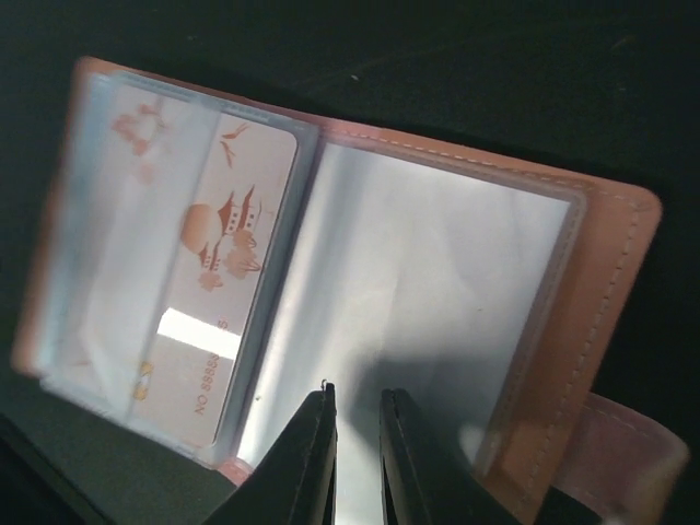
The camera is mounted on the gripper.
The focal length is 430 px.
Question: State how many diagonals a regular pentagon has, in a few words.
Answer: five diagonals

Question: From where this photo was taken, how far away is the holder at pixel (613, 284) (millimeters)?
Answer: Approx. 83 mm

Question: How far would I have to move to get from the holder at pixel (613, 284) to point (193, 154) in a straight line (millimeters)?
Answer: Approx. 102 mm

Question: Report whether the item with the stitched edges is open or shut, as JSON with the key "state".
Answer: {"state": "open"}

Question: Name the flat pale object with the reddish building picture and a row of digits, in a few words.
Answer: a plastic card

Question: Estimate how far from the lens point (212, 463) is. Measure in millimeters.
Answer: Approx. 117 mm

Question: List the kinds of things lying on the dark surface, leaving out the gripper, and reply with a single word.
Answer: Cardholder

